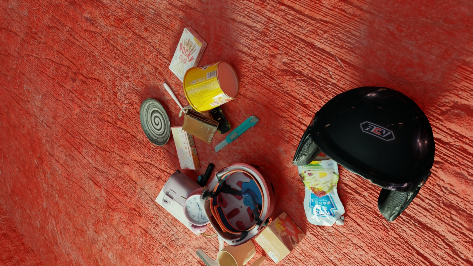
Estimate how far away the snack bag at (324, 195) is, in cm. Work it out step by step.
Endpoints: (317, 157), (328, 226)
Actual size ≈ 18.2 cm
Size in the image = √((328 - 317)² + (226 - 157)²) = 70 px
Focal length ≈ 340 px
Depth = focal length · actual size / size in the image = 340 · 18.2 / 70 = 88.4 cm
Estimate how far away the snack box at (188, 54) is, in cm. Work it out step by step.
Endpoints: (197, 33), (177, 77)
Actual size ≈ 15.0 cm
Size in the image = √((197 - 177)² + (77 - 33)²) = 48 px
Depth = focal length · actual size / size in the image = 340 · 15.0 / 48 = 106.2 cm
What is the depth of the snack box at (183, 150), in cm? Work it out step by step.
Endpoints: (180, 126), (191, 169)
Actual size ≈ 15.7 cm
Size in the image = √((191 - 180)² + (169 - 126)²) = 44 px
Depth = focal length · actual size / size in the image = 340 · 15.7 / 44 = 121.3 cm
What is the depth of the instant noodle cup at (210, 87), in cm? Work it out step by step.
Endpoints: (184, 93), (238, 80)
Actual size ≈ 15.7 cm
Size in the image = √((238 - 184)² + (93 - 80)²) = 56 px
Depth = focal length · actual size / size in the image = 340 · 15.7 / 56 = 95.3 cm
